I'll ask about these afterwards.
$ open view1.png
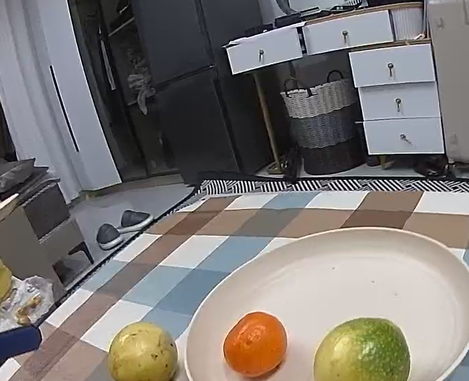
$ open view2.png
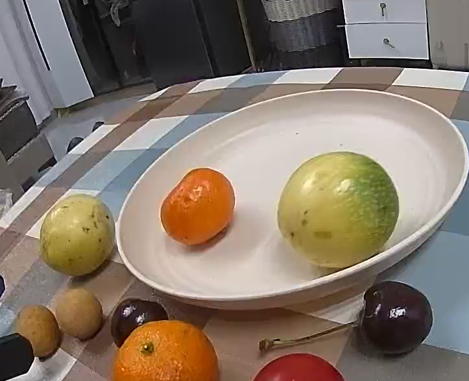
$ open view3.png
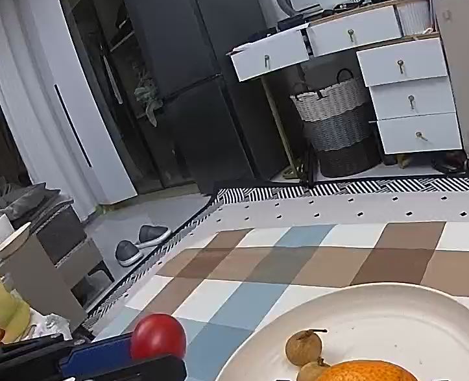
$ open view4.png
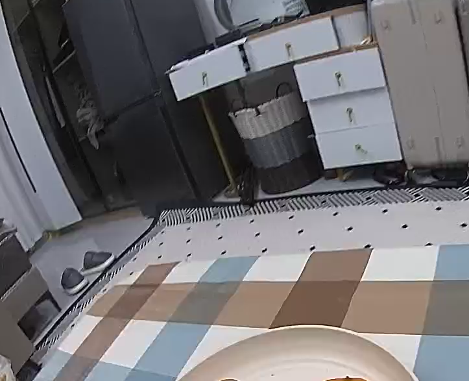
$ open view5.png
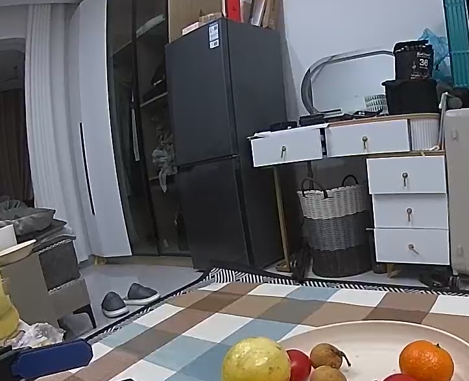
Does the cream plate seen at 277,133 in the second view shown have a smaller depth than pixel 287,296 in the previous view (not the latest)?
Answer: Yes
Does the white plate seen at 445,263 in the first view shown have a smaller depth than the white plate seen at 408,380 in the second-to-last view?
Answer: No
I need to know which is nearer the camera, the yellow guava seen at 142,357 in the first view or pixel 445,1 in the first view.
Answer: The yellow guava seen at 142,357 in the first view
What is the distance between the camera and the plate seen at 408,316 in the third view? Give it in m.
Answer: 0.26 m
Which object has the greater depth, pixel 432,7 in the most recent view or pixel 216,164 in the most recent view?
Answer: Pixel 216,164 in the most recent view
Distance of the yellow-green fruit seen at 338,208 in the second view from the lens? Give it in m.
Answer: 0.14 m
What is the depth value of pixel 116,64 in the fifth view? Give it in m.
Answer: 2.95 m
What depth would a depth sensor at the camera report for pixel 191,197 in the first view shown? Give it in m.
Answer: 2.28 m
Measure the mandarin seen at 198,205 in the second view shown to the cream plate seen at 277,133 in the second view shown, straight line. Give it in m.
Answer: 0.12 m
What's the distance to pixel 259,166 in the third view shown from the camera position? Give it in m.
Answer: 2.15 m
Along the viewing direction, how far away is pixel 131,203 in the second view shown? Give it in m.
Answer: 0.24 m
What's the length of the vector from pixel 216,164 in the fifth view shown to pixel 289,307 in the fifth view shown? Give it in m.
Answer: 1.81 m
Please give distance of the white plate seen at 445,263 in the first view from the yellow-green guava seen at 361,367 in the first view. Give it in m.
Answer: 0.13 m
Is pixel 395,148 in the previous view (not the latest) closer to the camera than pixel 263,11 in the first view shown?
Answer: Yes
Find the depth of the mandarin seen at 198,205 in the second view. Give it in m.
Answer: 0.20 m
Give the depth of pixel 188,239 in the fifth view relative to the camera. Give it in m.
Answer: 2.52 m
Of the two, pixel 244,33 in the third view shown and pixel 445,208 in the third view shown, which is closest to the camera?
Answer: Pixel 445,208 in the third view shown
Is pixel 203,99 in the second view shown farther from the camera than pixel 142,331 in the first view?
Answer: Yes
